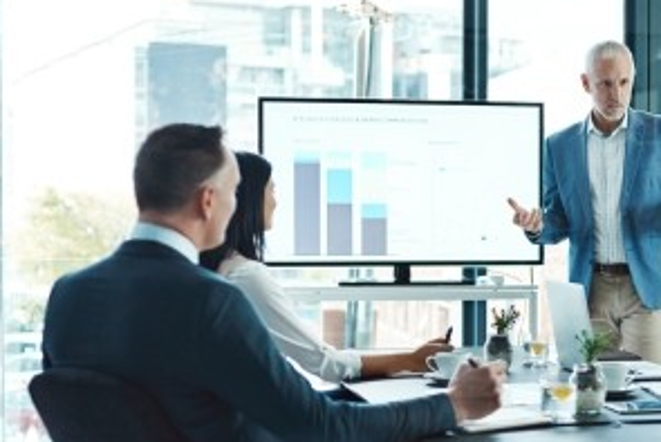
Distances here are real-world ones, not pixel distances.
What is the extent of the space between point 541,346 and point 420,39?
2.08m

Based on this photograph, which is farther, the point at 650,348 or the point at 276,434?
the point at 650,348

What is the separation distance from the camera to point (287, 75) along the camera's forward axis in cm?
511

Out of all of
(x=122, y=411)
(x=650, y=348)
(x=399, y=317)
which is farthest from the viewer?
(x=399, y=317)

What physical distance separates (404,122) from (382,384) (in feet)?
6.22

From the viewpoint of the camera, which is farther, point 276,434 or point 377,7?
point 377,7

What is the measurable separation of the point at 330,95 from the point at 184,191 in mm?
2754

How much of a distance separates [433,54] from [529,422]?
299 centimetres

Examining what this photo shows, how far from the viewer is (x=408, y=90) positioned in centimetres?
516

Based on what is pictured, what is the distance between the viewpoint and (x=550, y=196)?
183 inches

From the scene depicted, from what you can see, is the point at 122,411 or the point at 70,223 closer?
the point at 122,411

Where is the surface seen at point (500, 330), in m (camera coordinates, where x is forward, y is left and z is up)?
(3.18, -0.42, -0.27)

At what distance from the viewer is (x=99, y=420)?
84.5 inches

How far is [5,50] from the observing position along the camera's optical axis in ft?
16.4

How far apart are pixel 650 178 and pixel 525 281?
2.59ft

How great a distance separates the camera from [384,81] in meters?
5.12

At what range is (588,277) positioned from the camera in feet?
14.7

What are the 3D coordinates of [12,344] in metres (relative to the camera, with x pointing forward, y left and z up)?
(4.99, 1.18, -0.47)

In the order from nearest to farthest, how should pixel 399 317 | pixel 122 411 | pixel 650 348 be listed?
pixel 122 411 → pixel 650 348 → pixel 399 317

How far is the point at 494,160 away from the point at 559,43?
75 centimetres

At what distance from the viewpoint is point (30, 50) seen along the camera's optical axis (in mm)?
5004

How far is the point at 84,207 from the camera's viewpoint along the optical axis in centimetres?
502

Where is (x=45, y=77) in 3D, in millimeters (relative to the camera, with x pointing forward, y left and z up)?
(5008, 1051, 530)
